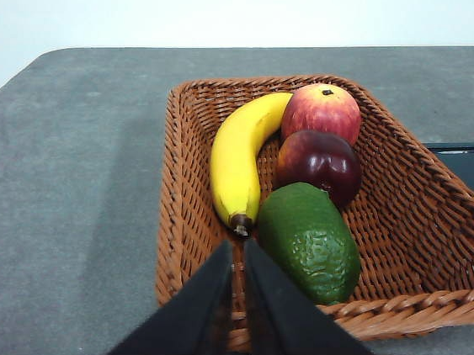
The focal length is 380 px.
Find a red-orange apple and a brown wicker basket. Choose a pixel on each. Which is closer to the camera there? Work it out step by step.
Red-orange apple: pixel (322, 111), depth ≈ 32.3 cm
Brown wicker basket: pixel (183, 209), depth ≈ 22.5 cm
Comparison: 22.5 < 32.3
Answer: brown wicker basket
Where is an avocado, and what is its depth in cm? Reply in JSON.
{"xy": [311, 241], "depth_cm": 20.2}
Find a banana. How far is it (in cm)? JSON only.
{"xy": [239, 160], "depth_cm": 29.9}
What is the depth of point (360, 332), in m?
0.166
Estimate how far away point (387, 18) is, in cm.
70.2
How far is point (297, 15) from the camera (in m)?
0.685
